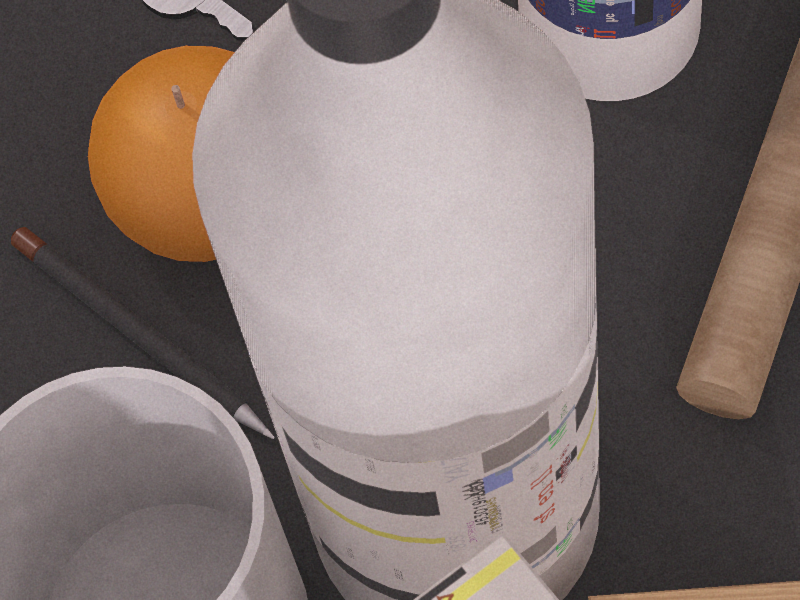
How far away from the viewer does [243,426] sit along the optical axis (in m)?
0.758

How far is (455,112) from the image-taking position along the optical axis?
1.592ft

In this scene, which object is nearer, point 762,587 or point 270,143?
point 270,143

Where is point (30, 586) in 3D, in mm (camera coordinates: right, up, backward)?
(-109, -84, -713)

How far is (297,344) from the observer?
20.96 inches

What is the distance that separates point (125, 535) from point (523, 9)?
0.210 meters

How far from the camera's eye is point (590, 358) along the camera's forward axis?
60.4cm

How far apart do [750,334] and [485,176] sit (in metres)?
0.252

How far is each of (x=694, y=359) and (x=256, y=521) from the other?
16.6 cm

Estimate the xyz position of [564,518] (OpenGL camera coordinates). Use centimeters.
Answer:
(4.5, -6.0, -66.5)

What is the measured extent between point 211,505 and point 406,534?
124 millimetres

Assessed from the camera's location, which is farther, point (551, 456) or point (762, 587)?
point (762, 587)

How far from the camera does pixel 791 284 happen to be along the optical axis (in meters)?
0.742

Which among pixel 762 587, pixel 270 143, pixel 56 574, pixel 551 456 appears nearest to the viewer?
pixel 270 143

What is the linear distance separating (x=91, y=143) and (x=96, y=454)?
0.108 meters

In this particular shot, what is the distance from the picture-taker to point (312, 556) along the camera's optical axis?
2.421ft

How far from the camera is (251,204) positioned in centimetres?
50.8

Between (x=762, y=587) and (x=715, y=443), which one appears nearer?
(x=762, y=587)

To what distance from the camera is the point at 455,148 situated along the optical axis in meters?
0.489

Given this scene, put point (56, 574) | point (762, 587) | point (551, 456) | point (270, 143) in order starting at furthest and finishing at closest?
point (56, 574)
point (762, 587)
point (551, 456)
point (270, 143)

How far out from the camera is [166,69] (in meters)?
0.743

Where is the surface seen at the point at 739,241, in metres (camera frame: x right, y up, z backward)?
(0.104, 0.018, -0.745)

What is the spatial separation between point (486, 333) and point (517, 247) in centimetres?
2.4
